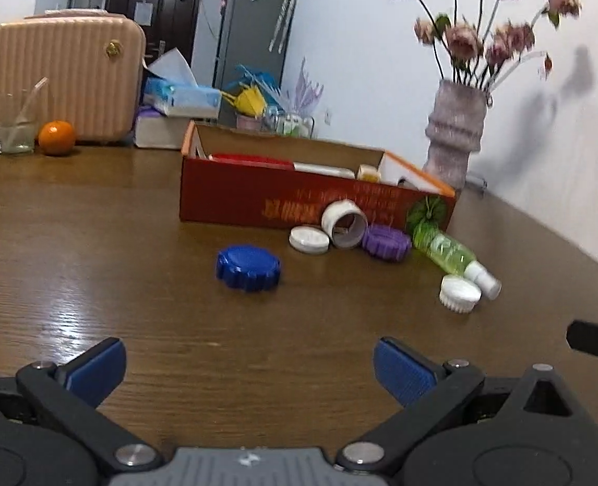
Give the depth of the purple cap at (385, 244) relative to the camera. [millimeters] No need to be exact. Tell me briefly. About 396 millimetres from the camera.
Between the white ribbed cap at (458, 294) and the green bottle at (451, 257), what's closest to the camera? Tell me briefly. Closer: the white ribbed cap
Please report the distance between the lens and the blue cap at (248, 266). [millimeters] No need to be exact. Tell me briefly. Approximately 302 millimetres.
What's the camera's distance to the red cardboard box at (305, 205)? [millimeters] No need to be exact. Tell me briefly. I'd say 416 millimetres.
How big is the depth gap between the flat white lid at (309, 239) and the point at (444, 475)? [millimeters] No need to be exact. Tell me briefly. The flat white lid at (309, 239) is farther by 340 millimetres.
